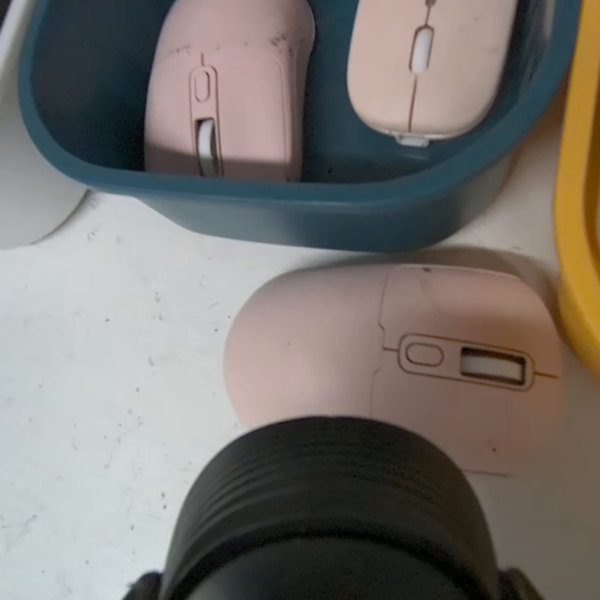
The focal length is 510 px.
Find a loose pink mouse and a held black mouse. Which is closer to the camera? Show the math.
Loose pink mouse: at (396, 361), depth: about 14.0 cm
Held black mouse: at (329, 486), depth: about 7.7 cm
Compare the depths: 7.7 < 14.0
Answer: held black mouse
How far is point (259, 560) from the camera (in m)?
0.071
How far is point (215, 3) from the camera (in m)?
0.187
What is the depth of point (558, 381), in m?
0.145
